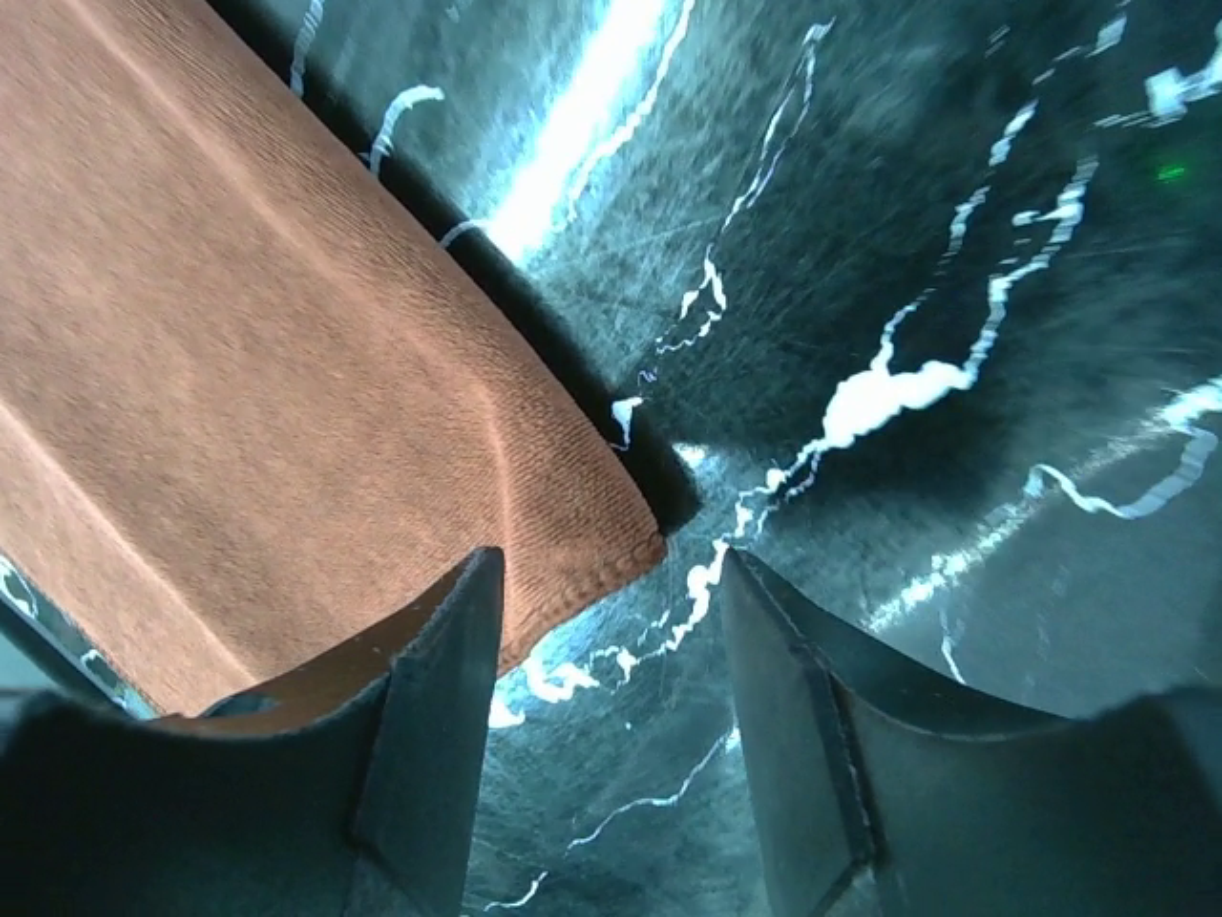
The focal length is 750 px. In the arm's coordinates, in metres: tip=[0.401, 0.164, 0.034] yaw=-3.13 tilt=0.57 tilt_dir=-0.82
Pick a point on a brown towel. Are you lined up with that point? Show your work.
Brown towel: pixel (273, 415)
Spot straight below the gripper: (639, 526)
Offset right in the image: about -0.107 m
Offset up in the image: about 0.007 m
Image right, in the arm's axes = (cos(yaw), sin(yaw)) = (cos(-3.13), sin(-3.13)) = (-1.000, -0.012)
Image up, in the arm's axes = (-sin(yaw), cos(yaw)) = (0.012, -1.000)
Move = offset right * image right + offset up * image up = -0.107 * (-1.000, -0.012) + 0.007 * (0.012, -1.000) = (0.107, -0.006) m
Target = tip + move = (0.401, 0.164) + (0.107, -0.006) = (0.508, 0.158) m
Length of the move = sqrt(0.107^2 + (-0.006)^2) = 0.107 m
Lined up (within 0.02 m)? 0.107 >= 0.02, so no
